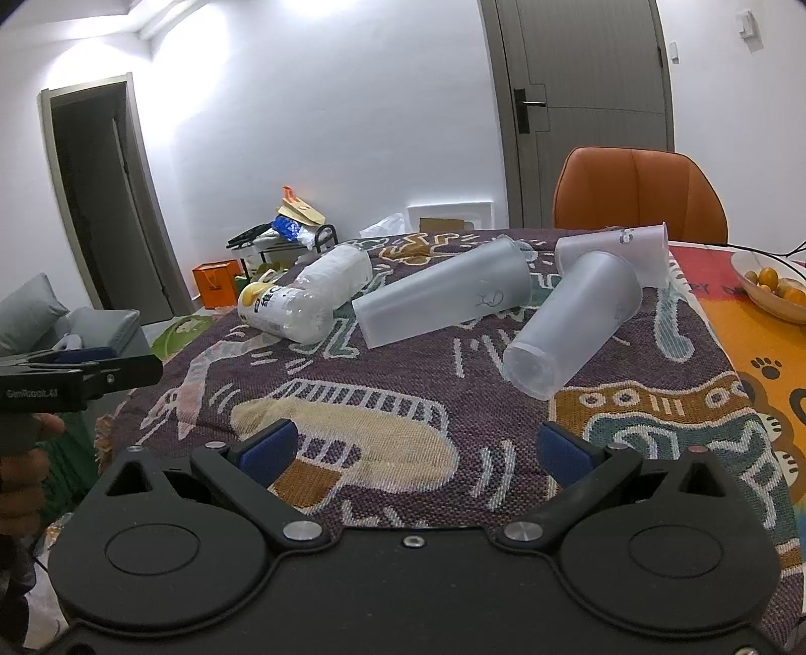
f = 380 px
width of the larger cup at pixel 485,280:
6.7 cm
dist the larger cup at pixel 485,280 to the smaller cup at pixel 645,246:
20.4 cm
physical length of the larger cup at pixel 485,280:
18.6 cm
the smaller cup at pixel 645,246 z distance from camera:
37.4 cm
